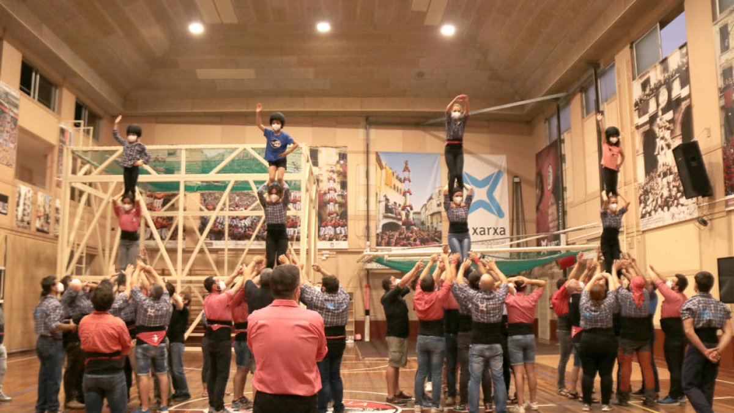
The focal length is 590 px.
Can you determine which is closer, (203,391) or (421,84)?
(203,391)

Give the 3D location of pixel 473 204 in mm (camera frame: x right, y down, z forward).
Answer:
(3643, -63, 20422)

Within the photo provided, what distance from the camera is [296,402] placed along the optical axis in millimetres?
3820

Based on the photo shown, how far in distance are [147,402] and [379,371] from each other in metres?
5.91

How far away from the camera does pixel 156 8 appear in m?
16.3

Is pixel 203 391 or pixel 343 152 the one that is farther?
pixel 343 152

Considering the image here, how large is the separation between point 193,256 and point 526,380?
801 centimetres

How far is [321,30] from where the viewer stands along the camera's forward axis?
17.5 meters

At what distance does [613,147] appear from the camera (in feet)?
30.8

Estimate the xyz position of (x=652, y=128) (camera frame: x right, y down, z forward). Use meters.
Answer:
(6.56, -1.79, 13.67)

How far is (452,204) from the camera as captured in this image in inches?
351

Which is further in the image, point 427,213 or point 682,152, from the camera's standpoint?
point 427,213

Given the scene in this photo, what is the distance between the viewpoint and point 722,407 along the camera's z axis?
8281mm

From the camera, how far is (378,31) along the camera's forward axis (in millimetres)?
17906

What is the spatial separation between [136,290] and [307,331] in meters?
4.53

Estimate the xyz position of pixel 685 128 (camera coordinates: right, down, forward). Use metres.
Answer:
(6.68, -1.64, 12.48)

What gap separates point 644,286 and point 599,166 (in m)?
8.35

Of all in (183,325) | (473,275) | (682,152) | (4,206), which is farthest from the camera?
(4,206)

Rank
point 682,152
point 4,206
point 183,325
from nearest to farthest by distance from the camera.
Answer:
point 183,325 < point 682,152 < point 4,206

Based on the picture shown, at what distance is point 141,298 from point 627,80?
12584 mm

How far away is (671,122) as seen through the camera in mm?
12938

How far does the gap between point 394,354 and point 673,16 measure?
1025 cm

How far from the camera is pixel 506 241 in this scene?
65.2ft
